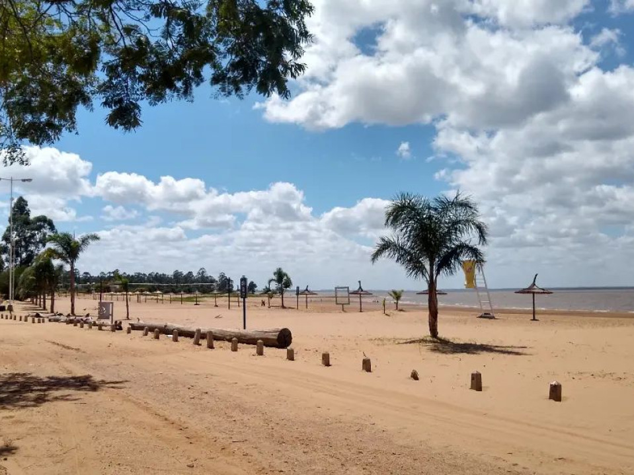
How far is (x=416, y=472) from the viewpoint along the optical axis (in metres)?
5.82

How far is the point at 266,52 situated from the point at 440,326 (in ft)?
79.6

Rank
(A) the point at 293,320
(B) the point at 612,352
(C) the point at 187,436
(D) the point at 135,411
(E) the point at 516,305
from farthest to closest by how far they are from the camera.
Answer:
(E) the point at 516,305
(A) the point at 293,320
(B) the point at 612,352
(D) the point at 135,411
(C) the point at 187,436

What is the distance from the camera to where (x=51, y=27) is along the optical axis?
1009 cm

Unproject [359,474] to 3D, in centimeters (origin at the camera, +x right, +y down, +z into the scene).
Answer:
(42, 235, 572)

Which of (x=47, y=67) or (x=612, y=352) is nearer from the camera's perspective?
(x=47, y=67)

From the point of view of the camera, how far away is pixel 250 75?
807 cm

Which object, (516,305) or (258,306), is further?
(516,305)

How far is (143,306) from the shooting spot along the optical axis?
5944 centimetres

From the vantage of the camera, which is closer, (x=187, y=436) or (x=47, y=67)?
(x=187, y=436)

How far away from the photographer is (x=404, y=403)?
29.6 feet

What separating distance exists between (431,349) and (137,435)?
1108 centimetres

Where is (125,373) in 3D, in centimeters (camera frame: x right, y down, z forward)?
(-398, 284, 1178)

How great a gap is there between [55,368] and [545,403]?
10029 mm

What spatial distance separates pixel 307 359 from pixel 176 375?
12.6 ft

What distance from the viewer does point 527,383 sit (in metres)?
11.0

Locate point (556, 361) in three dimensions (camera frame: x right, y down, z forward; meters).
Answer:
(5.98, 3.12, 14.68)

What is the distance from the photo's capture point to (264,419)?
792cm

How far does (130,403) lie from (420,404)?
4495 mm

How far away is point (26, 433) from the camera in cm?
700

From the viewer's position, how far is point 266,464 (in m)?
6.00

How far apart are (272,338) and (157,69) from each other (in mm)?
9674

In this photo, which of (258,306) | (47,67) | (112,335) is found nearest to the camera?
(47,67)
